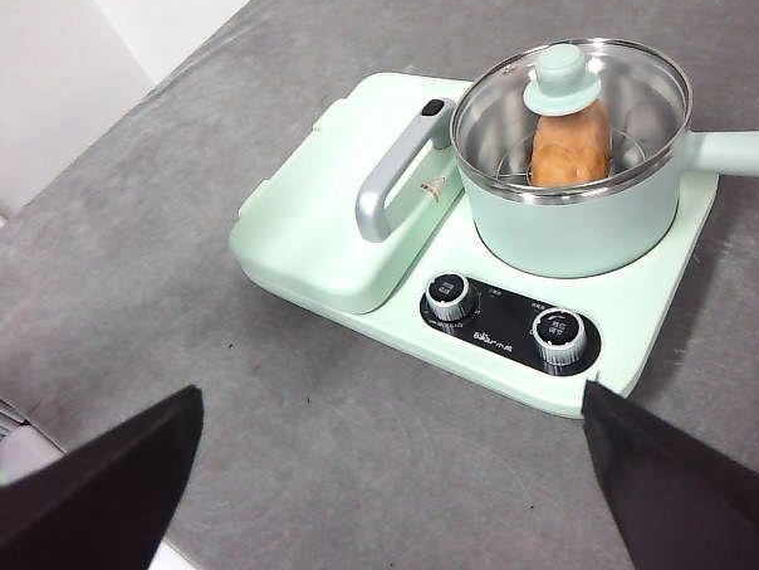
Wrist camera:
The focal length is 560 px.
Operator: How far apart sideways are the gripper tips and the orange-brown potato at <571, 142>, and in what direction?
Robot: Right 11.8 cm.
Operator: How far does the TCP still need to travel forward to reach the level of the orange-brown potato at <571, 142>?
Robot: 27.6 cm.
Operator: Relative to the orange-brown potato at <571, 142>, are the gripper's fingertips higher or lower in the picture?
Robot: Lower.
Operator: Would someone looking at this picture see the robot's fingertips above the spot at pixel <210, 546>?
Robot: Yes.
